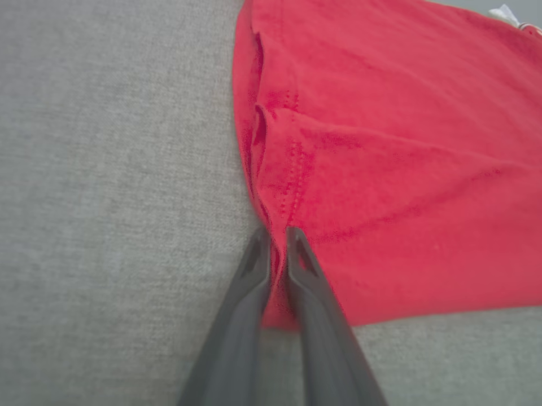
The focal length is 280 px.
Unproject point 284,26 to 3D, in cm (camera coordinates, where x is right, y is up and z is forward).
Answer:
(0.7, 9.6, 15.3)

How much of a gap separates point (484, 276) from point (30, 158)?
0.177 m

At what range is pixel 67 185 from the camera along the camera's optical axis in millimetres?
93

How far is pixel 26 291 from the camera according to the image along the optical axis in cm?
7.9

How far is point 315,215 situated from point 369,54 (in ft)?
0.366

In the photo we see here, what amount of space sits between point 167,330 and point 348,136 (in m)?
0.101

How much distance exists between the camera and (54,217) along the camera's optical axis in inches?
3.47

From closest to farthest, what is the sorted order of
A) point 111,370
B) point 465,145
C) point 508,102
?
point 111,370
point 465,145
point 508,102

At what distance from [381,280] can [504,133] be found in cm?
12.9

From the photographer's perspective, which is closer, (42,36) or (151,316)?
(151,316)

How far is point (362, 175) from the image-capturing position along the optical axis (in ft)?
0.384

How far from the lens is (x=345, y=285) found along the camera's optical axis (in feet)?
0.311

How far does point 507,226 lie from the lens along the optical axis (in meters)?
0.122

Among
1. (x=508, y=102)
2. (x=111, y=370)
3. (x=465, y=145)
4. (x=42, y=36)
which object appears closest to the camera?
(x=111, y=370)

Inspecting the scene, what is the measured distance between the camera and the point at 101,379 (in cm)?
7.4

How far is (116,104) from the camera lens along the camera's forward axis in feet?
0.363

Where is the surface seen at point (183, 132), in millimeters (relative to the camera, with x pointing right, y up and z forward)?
(-34, 28, 111)

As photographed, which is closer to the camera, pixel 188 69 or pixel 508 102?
pixel 188 69

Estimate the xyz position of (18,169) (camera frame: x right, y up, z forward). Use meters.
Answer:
(-0.083, 0.011, 0.092)

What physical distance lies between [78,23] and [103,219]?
0.326 feet

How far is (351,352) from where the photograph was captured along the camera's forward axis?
59 mm

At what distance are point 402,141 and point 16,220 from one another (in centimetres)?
14.9

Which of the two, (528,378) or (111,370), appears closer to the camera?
(111,370)
